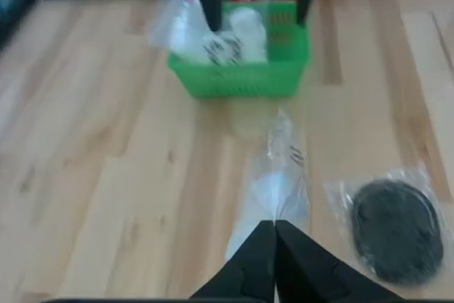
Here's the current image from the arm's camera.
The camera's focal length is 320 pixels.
If the camera panned right, would the black round disc's distance from the centre of the view grow?
no
If you stood in front of the camera, facing it, which way, right or left, would you turn your head to look straight at the black round disc?
left
